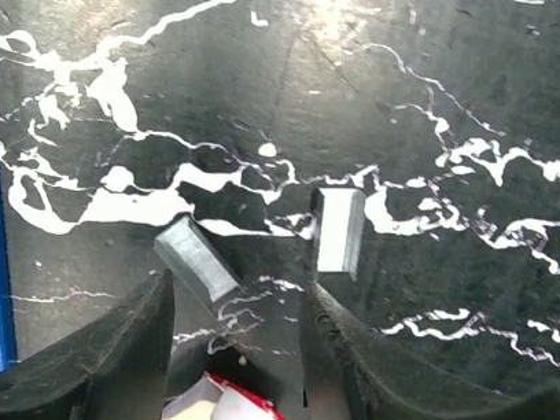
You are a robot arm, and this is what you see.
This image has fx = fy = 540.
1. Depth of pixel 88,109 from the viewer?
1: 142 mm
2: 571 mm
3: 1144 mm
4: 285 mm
1
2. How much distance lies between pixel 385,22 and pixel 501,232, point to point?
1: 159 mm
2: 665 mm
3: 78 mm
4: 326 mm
3
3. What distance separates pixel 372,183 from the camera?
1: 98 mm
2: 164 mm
2
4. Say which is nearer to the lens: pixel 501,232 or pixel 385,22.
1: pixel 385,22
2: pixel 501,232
1
